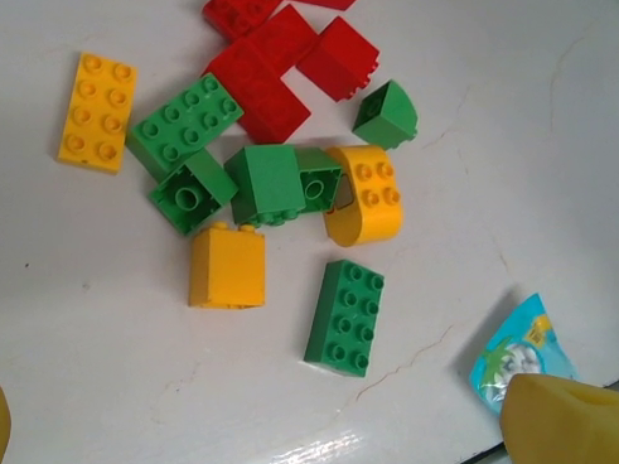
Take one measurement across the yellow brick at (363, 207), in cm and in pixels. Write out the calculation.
Physical size ≈ 5.7 cm
Edges: (358, 147), (366, 241)
Apparent size = √((366 - 358)² + (241 - 147)²) = 94 px
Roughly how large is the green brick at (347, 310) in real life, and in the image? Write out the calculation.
Physical size ≈ 6.3 cm
Edges: (334, 369), (359, 264)
Apparent size = √((359 - 334)² + (369 - 264)²) = 108 px
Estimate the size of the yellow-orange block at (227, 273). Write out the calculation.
Physical size ≈ 4.0 cm
Edges: (226, 308), (229, 230)
Apparent size = √((229 - 226)² + (308 - 230)²) = 78 px
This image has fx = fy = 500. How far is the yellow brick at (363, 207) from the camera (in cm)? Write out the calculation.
Depth = focal length × physical size / apparent size = 500 × 5.7 / 94 = 30.3 cm
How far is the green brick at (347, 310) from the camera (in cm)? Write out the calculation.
Depth = focal length × physical size / apparent size = 500 × 6.3 / 108 = 29.2 cm
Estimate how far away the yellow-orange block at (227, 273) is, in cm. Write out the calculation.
Depth = focal length × physical size / apparent size = 500 × 4.0 / 78 = 25.6 cm
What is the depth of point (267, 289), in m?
0.295
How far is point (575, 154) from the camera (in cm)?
45.4
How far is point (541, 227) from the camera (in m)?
0.412
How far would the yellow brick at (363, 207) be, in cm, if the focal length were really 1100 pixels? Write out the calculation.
Depth = focal length × physical size / apparent size = 1100 × 5.7 / 94 = 66.7 cm
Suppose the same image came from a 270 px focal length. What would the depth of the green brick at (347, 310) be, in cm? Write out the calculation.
Depth = focal length × physical size / apparent size = 270 × 6.3 / 108 = 15.8 cm
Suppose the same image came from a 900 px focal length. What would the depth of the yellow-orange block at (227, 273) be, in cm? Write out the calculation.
Depth = focal length × physical size / apparent size = 900 × 4.0 / 78 = 46.2 cm
